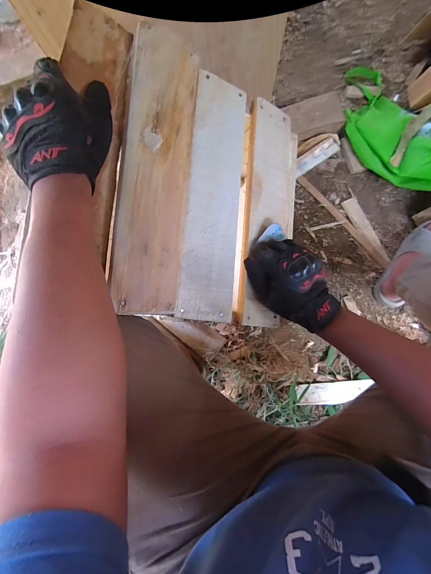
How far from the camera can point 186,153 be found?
361 millimetres

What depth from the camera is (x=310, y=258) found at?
379mm

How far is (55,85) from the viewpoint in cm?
25.8

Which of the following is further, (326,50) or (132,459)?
(326,50)

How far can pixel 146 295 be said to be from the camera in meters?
0.31

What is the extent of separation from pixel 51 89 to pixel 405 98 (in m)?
1.15

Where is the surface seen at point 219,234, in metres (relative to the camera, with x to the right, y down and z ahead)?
(0.006, -0.080, 0.389)

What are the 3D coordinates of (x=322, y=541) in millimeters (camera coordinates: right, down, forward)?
(93, 221, 223)

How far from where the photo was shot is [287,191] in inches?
19.09

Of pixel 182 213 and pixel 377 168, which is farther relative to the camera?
pixel 377 168

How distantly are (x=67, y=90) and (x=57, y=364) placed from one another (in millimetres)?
273

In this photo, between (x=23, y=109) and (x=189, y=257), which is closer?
(x=23, y=109)

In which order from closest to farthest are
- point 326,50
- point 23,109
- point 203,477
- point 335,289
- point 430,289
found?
point 23,109 < point 203,477 < point 430,289 < point 335,289 < point 326,50

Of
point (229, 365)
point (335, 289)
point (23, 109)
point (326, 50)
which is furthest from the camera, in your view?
point (326, 50)

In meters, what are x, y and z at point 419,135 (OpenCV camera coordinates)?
(0.667, -0.495, 0.841)

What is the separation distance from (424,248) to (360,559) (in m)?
0.77

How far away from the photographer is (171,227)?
341mm

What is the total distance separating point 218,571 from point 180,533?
0.10 metres

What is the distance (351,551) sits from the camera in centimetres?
22.7

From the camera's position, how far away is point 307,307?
1.225 feet

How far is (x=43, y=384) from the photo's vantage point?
202 millimetres

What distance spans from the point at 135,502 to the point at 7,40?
1.61m

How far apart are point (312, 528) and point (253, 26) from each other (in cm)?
79.4
